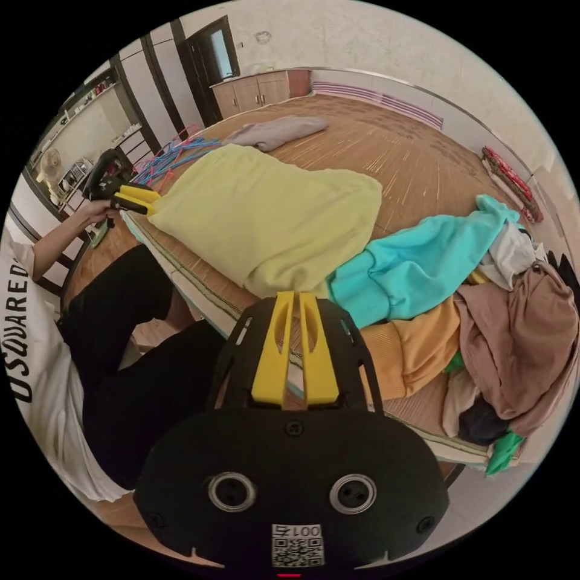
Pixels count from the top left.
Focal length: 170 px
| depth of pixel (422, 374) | 17.1 centimeters. |
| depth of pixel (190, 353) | 24.3 centimeters. |
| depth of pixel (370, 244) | 23.1 centimeters. |
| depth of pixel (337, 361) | 7.2 centimeters. |
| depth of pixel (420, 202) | 33.2 centimeters. |
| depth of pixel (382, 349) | 19.8 centimeters. |
